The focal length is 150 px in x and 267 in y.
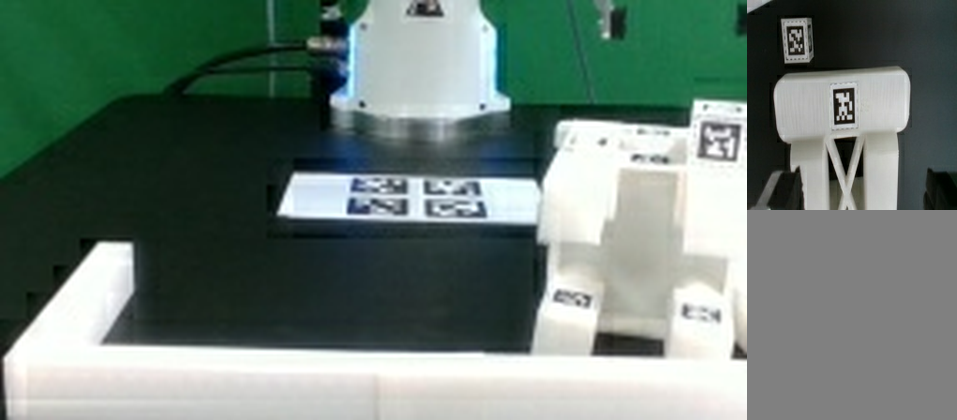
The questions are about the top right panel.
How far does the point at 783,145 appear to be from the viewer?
236 mm

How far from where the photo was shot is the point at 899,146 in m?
0.251

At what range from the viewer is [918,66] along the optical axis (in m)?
0.231

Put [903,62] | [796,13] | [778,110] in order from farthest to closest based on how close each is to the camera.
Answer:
[903,62] > [796,13] > [778,110]

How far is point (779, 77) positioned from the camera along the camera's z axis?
0.714 ft

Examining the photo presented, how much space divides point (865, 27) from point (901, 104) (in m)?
0.101

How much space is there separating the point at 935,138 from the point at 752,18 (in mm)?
300

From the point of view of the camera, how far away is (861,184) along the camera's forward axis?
0.243 m

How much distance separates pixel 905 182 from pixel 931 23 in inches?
6.06

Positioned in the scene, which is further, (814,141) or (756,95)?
(756,95)

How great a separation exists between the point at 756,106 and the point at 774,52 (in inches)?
2.15

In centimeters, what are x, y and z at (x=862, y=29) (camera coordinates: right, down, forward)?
(1.3, -6.1, 21.6)

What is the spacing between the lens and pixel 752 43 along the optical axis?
8.15 inches

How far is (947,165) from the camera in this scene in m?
0.266

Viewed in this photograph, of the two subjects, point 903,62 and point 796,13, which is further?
point 903,62

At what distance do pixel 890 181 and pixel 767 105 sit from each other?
18.7 centimetres

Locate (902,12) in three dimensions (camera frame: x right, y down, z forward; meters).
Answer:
(0.071, -0.074, 0.216)

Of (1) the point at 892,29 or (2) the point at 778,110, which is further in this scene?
(1) the point at 892,29

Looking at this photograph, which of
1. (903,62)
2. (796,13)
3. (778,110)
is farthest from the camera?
(903,62)

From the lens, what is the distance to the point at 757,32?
0.205 metres

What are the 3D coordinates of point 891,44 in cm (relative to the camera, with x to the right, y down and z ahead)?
(5.7, -5.0, 22.2)

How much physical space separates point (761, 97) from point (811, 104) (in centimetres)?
12.9

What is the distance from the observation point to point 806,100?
135mm
